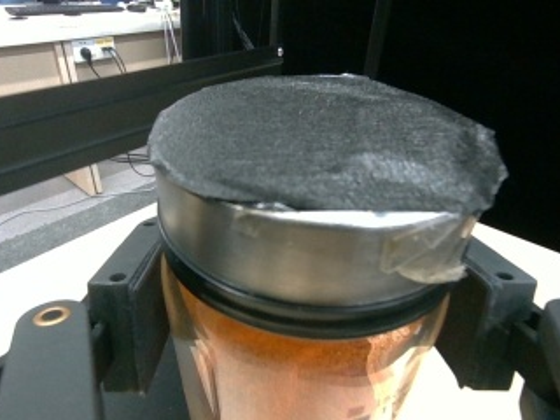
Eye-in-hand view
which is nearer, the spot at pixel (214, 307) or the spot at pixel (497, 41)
the spot at pixel (214, 307)
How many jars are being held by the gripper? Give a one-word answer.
One
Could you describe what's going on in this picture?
A clear container holding something orange-brown sits between the black jaws of a gripper. Its metal lid is topped with a dark, fabric-like covering. Behind it are a white surface, black panels, and part of a room with a desk, cables and a wall outlet.
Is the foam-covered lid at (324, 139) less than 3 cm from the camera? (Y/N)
N
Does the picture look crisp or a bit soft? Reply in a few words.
A bit soft and grainy
